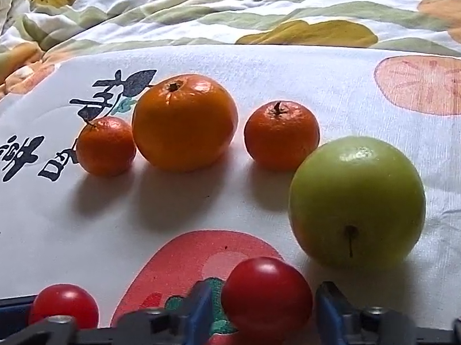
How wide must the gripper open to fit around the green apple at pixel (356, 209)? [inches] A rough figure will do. 2 in.
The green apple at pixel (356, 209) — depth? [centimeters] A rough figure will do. 15 cm.
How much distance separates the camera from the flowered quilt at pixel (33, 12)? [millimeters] 970 mm.
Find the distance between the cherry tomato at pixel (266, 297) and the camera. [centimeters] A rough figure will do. 15 cm.
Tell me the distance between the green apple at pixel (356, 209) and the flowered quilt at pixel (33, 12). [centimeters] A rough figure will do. 115 cm.
